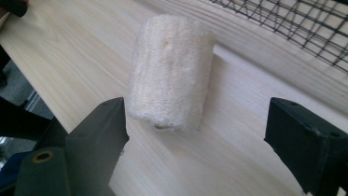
Edge to edge, the loofah at (x=172, y=72) spans 60 millimetres.
Given the loofah at (x=172, y=72) and the basket at (x=307, y=23), the farther one from the lens is the basket.
